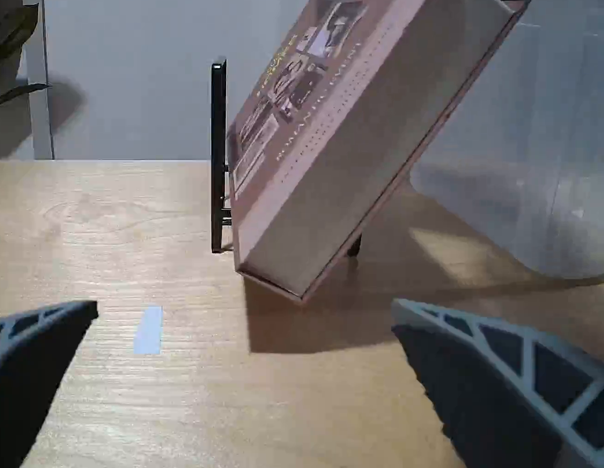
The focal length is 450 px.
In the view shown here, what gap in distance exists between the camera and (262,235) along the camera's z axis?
208 mm

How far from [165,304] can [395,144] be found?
6.55 inches

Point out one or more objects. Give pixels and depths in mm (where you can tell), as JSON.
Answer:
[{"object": "black wire rack", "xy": [218, 156]}, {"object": "reddish-brown book", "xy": [339, 123], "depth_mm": 191}]

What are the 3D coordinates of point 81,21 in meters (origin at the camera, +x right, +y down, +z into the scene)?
(-0.703, -0.676, 1.281)

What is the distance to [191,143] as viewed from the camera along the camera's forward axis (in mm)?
1522

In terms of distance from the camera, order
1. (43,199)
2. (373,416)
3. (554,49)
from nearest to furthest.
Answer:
(373,416) < (554,49) < (43,199)

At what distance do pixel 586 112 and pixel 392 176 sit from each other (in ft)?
0.530

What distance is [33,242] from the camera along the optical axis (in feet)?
1.066

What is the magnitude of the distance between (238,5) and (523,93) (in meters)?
1.298

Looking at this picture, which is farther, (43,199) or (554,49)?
(43,199)

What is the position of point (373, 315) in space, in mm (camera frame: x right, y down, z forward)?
(44, 50, 278)

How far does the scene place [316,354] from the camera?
242 mm

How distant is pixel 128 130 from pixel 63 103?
234 mm

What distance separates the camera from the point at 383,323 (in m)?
0.272

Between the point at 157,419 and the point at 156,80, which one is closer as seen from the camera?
the point at 157,419

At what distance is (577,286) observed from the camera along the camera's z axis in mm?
325

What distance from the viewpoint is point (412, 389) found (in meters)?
0.223

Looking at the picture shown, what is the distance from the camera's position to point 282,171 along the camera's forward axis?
0.732 ft
